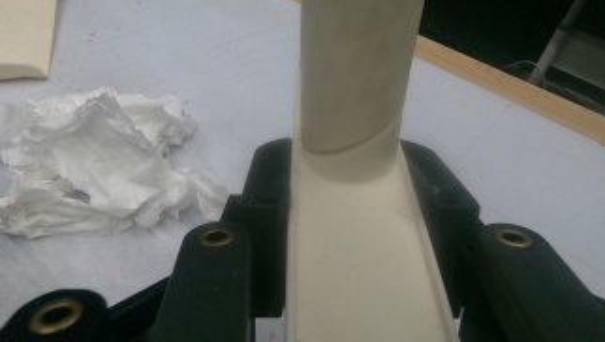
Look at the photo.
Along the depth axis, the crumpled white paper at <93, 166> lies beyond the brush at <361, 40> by 5.5 inches.
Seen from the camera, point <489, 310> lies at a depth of 2.6 inches.
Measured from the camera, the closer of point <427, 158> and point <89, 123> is point <427, 158>.
